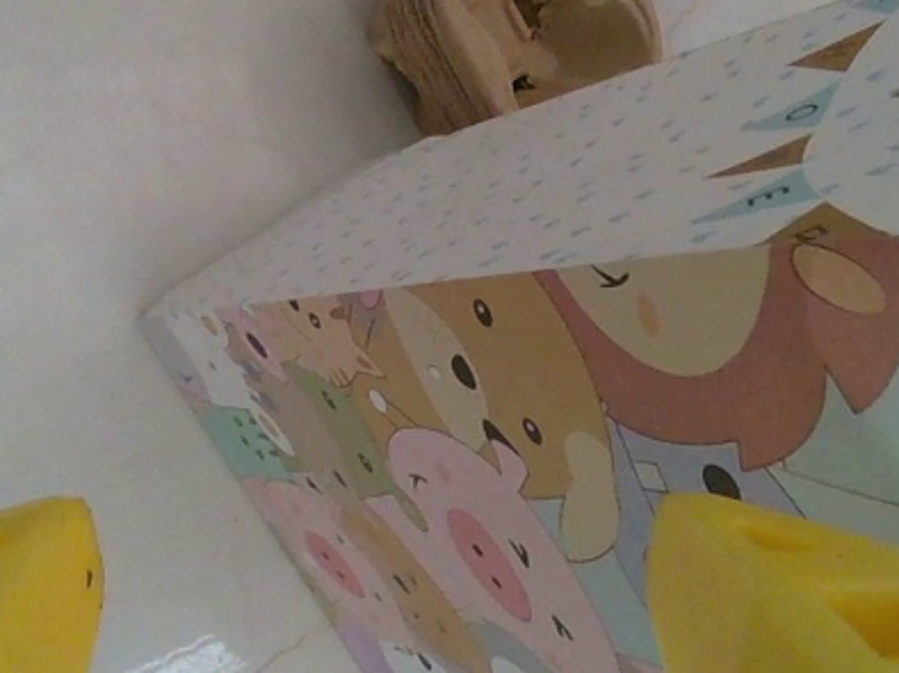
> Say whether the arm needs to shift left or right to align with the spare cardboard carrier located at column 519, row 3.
right
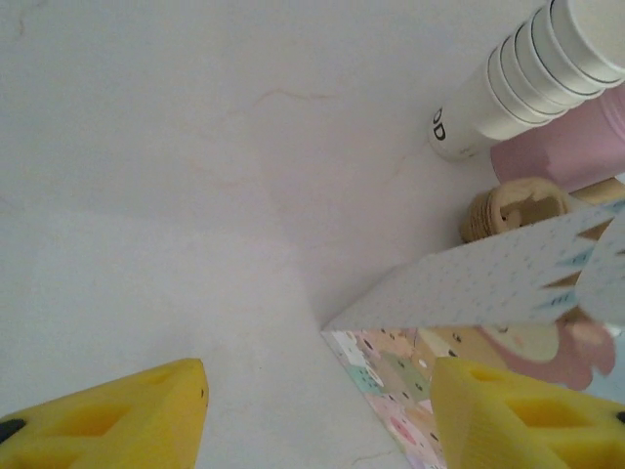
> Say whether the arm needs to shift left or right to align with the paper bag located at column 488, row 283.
right
